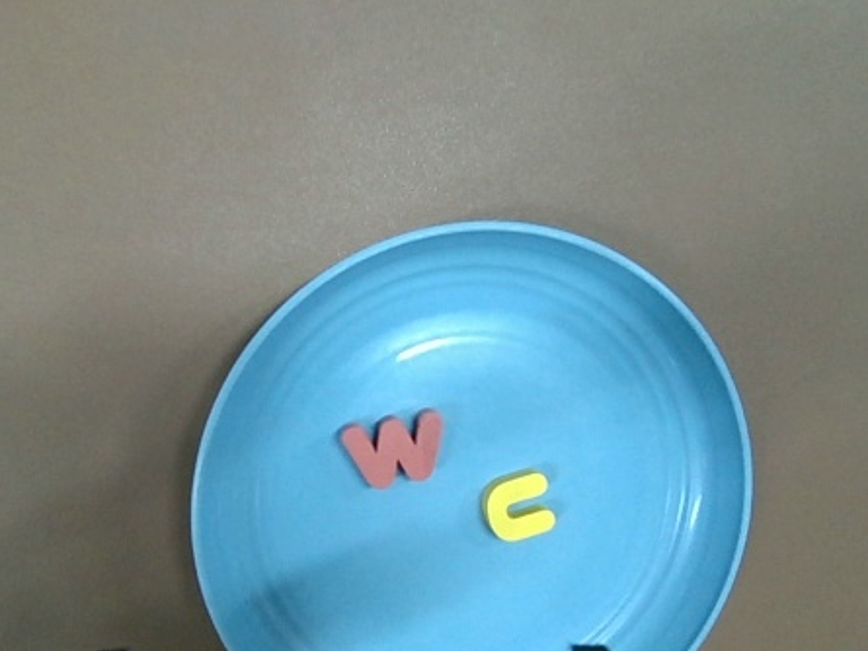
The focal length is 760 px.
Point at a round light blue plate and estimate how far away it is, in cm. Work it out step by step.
Position in the image: (406, 634)
Opposite edges: (228, 649), (711, 344)
Span in pixels = √((711 - 228)² + (649 - 344)²) = 571 px
Actual span ≈ 19.5 cm
Depth = focal length × actual span / span in pixels = 760 × 19.5 / 571 = 26.0 cm
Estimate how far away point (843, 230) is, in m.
0.289
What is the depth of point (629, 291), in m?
0.260
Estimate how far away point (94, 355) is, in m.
0.254
